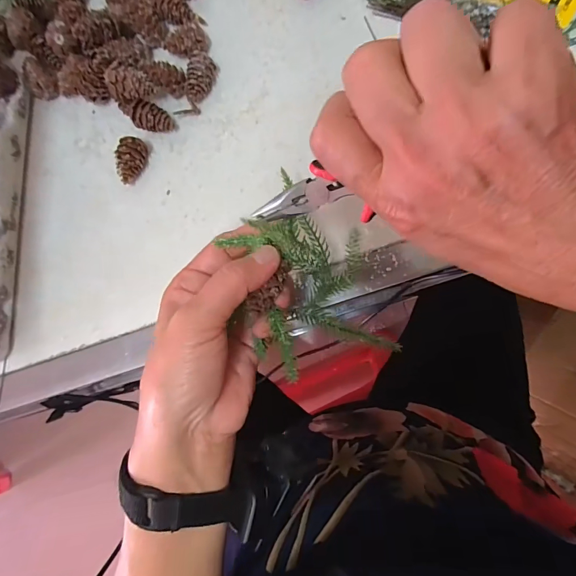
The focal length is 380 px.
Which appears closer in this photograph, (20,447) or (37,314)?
(37,314)

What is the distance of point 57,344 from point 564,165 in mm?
349

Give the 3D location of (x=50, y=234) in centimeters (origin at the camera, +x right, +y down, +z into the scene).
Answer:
(-20.4, -4.6, 32.8)

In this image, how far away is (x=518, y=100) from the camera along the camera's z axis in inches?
4.36

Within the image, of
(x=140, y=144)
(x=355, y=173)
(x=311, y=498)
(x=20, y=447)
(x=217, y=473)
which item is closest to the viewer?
(x=355, y=173)

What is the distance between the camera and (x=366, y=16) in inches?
12.16

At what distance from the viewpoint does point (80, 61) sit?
310mm

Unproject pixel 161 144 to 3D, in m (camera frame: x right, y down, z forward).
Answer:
(-0.106, -0.120, 0.321)

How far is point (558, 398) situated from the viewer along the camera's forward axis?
25.27 inches

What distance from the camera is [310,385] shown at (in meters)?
0.771

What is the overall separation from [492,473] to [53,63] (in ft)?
1.553

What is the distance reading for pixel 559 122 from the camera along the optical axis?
0.108m

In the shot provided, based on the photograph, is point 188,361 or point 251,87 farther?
point 251,87

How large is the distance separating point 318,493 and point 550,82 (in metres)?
0.257

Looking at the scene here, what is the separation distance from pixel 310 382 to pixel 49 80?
0.640m

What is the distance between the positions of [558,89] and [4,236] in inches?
14.34

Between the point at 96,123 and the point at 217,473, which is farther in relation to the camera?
the point at 96,123

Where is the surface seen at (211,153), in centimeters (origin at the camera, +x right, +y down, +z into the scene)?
(-6.3, -11.0, 31.4)

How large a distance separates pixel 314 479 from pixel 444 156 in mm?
243

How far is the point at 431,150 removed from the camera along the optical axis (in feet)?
0.430

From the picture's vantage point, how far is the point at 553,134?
0.360 ft

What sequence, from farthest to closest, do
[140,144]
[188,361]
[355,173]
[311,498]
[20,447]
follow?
[20,447] > [140,144] > [311,498] > [188,361] > [355,173]

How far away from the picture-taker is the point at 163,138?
321mm
